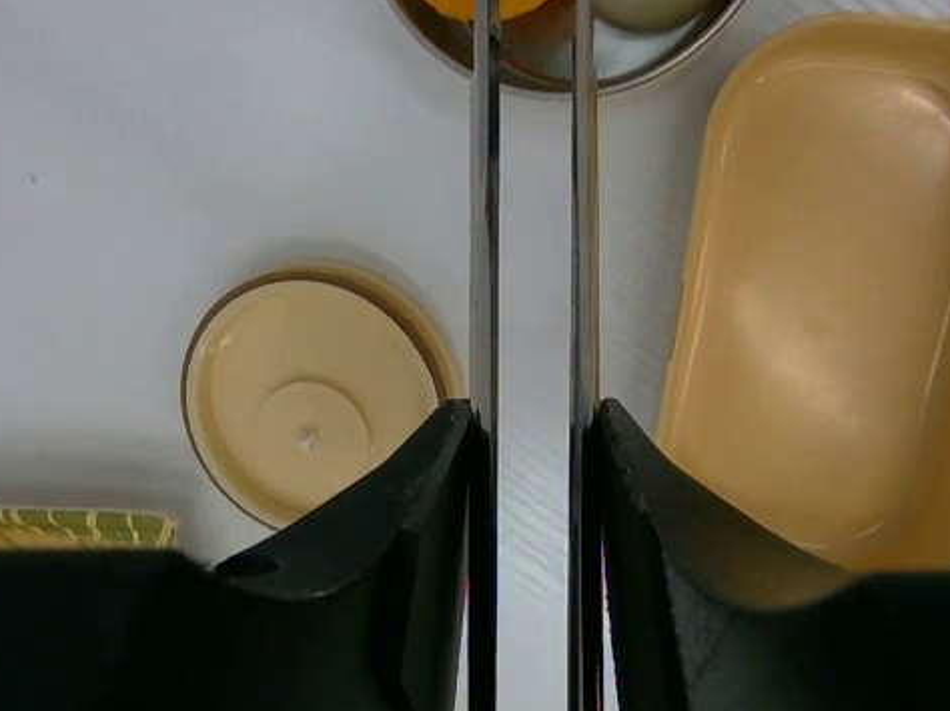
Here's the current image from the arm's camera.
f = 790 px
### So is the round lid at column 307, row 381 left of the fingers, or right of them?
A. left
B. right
A

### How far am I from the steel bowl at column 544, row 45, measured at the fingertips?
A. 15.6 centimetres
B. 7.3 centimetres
A

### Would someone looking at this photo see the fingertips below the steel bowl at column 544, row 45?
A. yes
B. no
A

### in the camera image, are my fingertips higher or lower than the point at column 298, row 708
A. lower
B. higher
B

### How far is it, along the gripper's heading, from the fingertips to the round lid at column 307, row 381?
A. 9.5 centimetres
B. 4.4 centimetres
A

